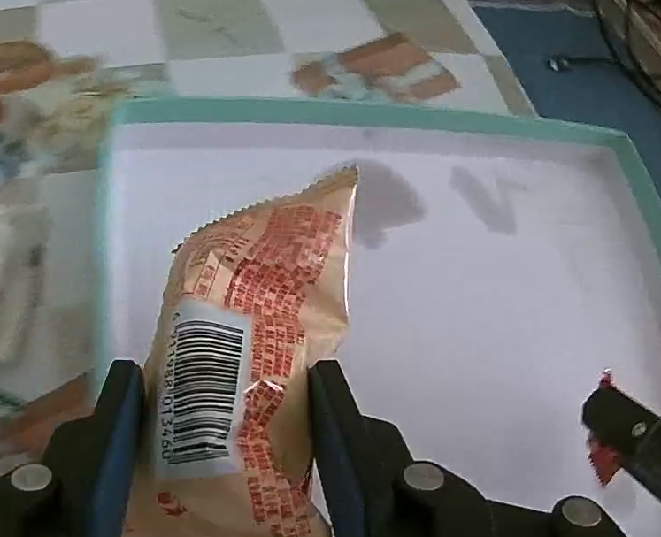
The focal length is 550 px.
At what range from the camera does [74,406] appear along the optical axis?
6.83 inches

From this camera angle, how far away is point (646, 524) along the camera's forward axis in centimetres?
21.9

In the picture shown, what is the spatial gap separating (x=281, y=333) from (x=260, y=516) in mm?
37

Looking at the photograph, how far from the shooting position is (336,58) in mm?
283

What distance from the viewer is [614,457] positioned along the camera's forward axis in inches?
7.00

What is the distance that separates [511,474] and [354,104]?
6.79 inches

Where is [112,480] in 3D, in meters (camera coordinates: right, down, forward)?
(-0.033, 0.035, 0.077)

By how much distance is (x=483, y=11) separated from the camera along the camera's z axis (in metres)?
0.352

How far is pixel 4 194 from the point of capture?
0.197 meters

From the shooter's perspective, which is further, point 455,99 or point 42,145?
point 455,99

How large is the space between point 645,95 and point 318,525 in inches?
17.07

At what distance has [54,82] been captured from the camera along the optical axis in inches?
8.95

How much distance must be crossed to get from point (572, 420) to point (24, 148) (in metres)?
0.279

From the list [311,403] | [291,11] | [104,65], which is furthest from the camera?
[291,11]

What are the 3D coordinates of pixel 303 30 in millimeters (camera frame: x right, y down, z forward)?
(-11, -134, 288)

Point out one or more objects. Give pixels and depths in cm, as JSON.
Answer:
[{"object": "beige crinkly snack packet", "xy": [252, 362], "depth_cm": 10.5}, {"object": "shallow cardboard box lid", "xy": [646, 199], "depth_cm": 28.1}]

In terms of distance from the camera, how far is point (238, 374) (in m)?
0.103

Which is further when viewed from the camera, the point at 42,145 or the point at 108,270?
the point at 42,145
